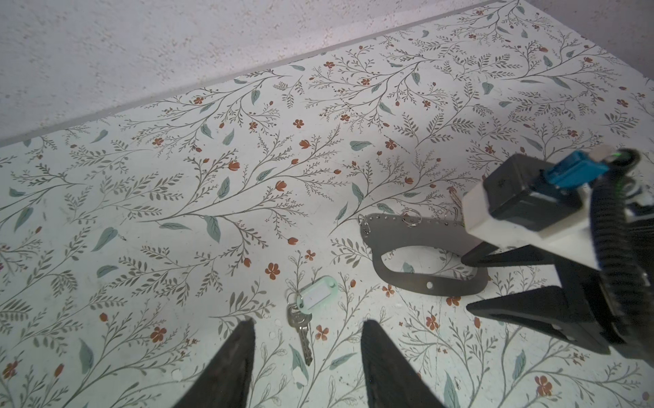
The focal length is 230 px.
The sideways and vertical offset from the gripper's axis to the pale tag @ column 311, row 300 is 0.2 inches right and 4.3 inches down.
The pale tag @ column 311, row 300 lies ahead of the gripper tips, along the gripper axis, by 4.4 inches.
